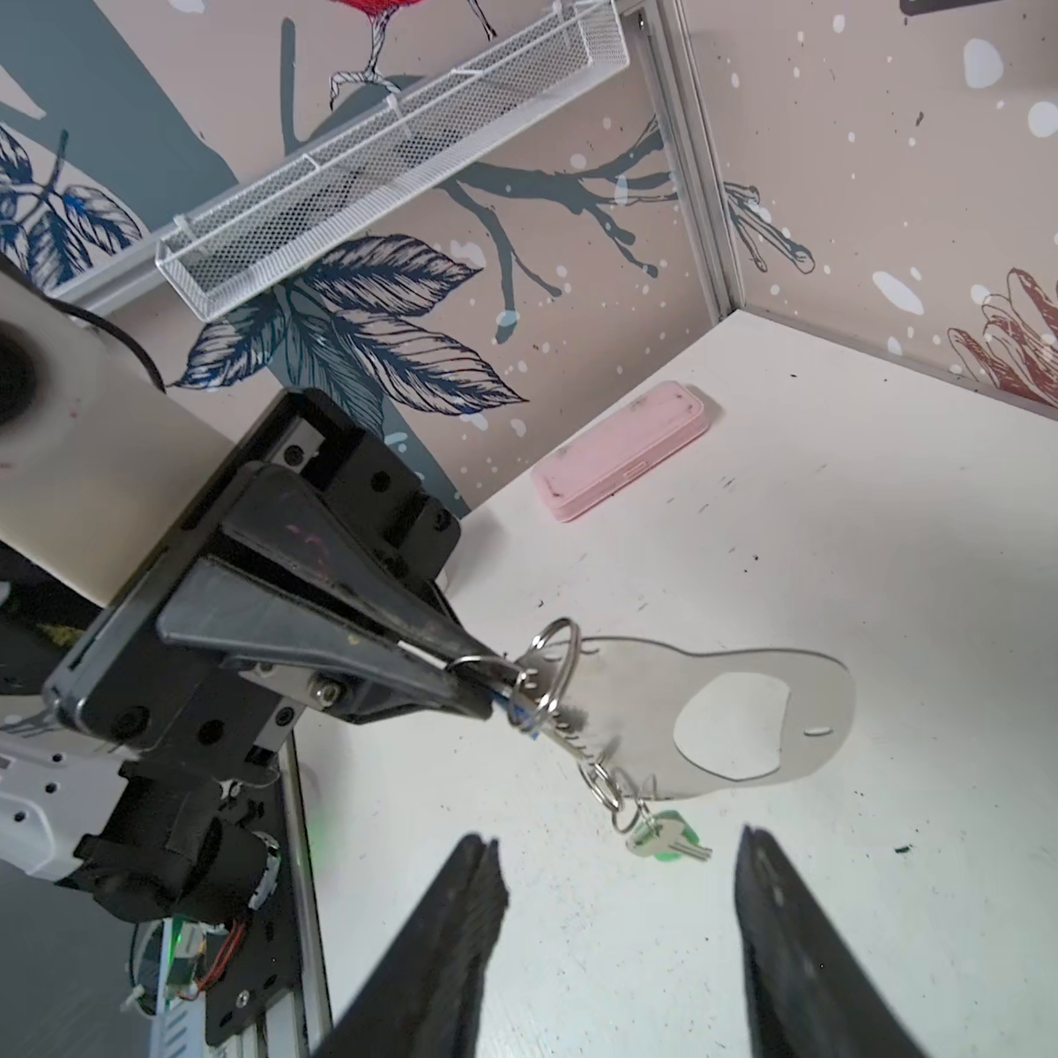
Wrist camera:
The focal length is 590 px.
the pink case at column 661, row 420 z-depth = 664 mm
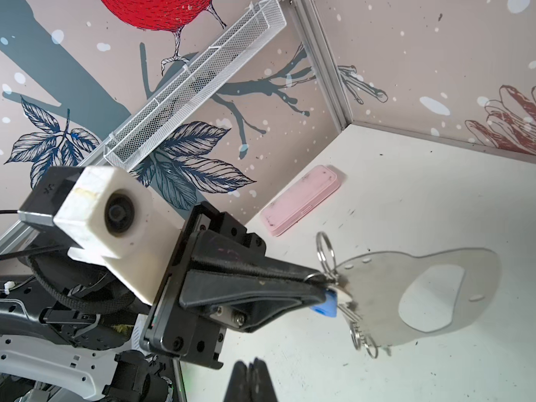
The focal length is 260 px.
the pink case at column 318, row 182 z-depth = 624 mm
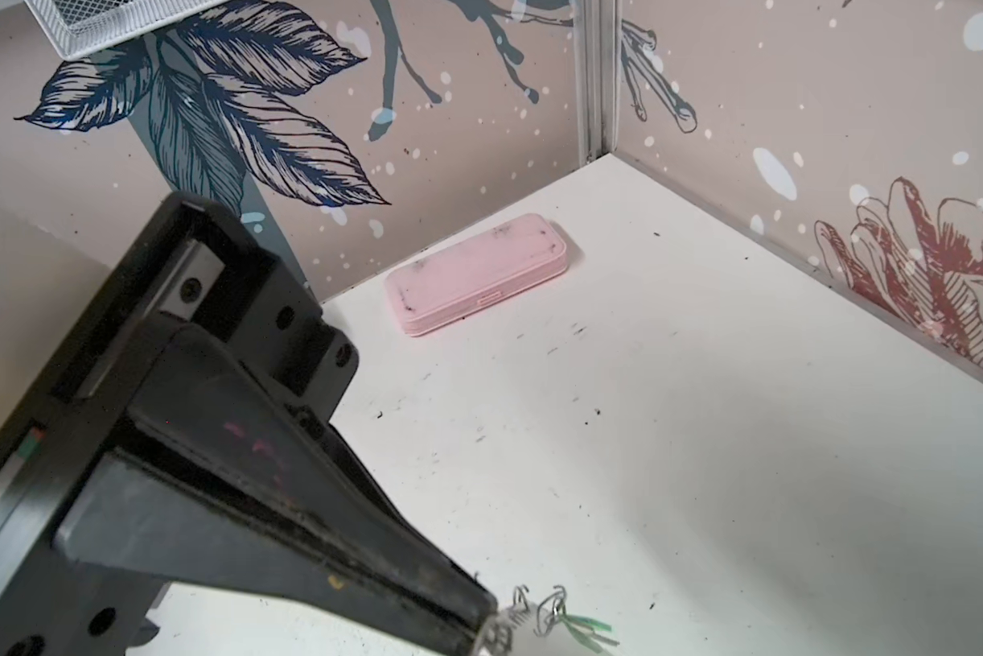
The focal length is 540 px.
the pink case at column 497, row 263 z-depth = 612 mm
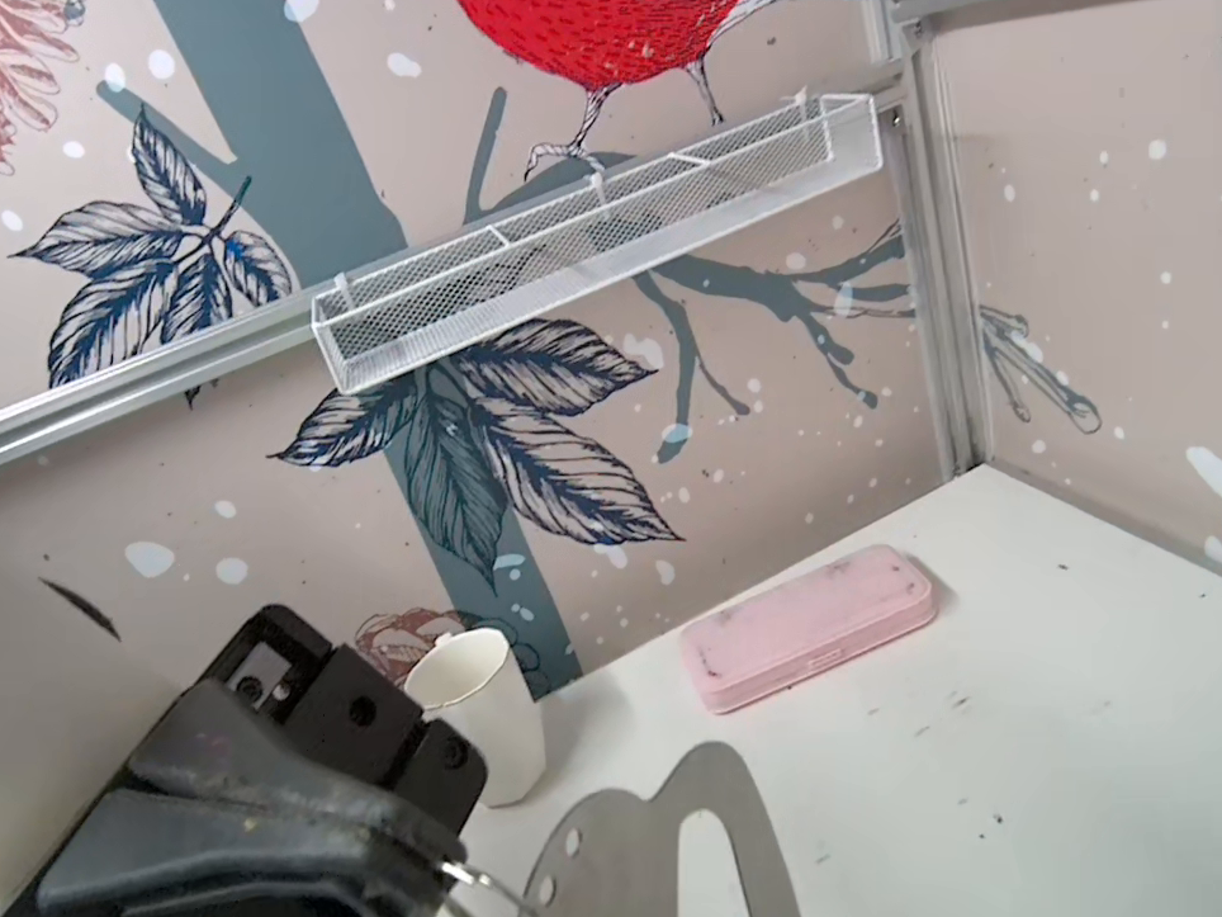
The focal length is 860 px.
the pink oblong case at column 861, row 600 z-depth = 699 mm
